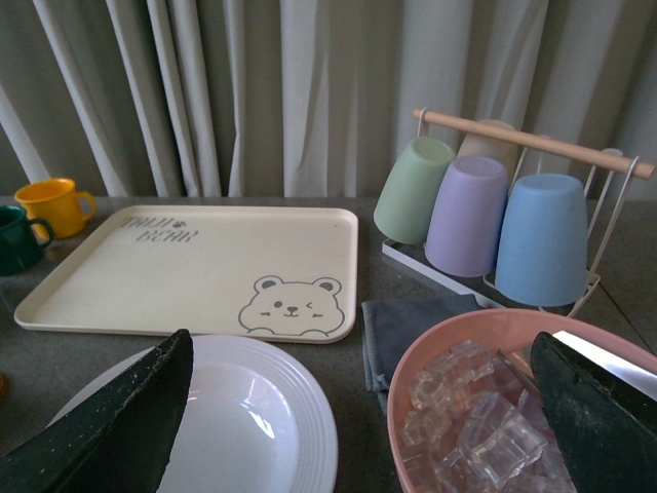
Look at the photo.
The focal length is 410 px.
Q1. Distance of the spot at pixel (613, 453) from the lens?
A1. It's about 7.4 centimetres away.

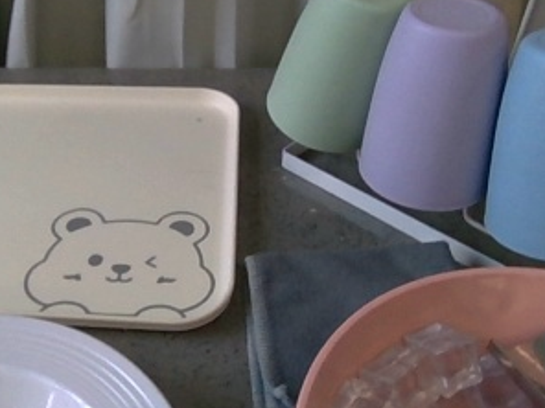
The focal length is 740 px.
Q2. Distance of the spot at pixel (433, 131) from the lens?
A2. It's about 39.9 centimetres away.

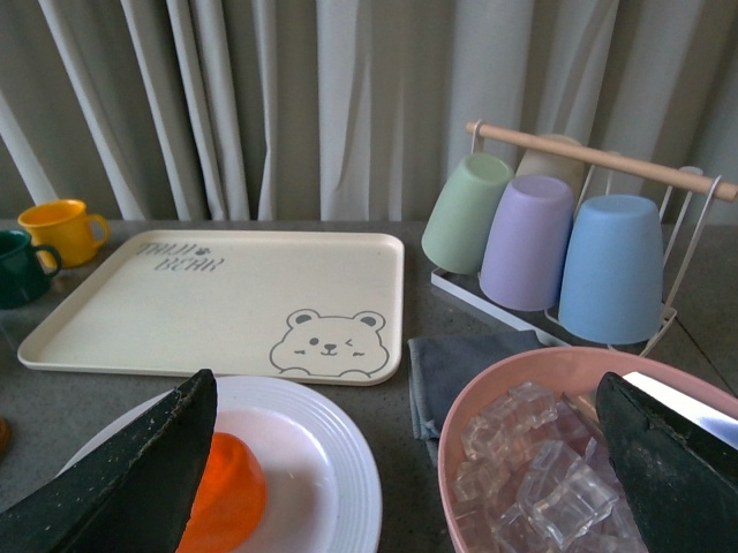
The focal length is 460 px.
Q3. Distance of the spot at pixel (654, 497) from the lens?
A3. It's about 8.2 centimetres away.

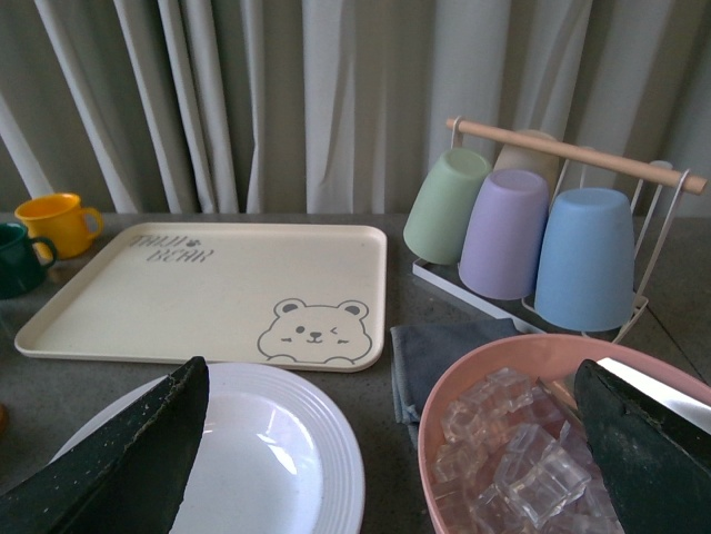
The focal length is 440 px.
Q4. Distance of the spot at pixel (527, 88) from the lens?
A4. It's about 55.7 centimetres away.

